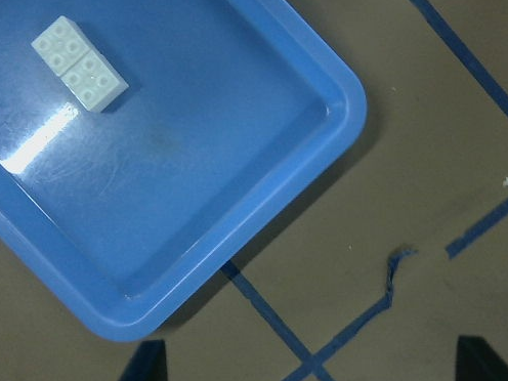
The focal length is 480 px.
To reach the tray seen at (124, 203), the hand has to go left.
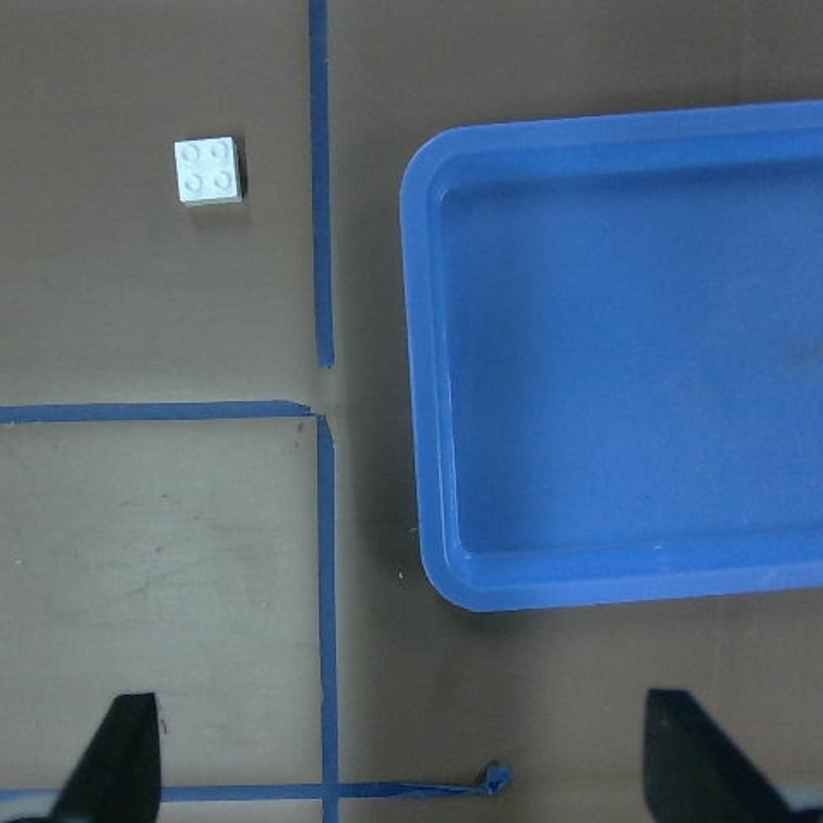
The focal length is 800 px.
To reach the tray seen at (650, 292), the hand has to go right.
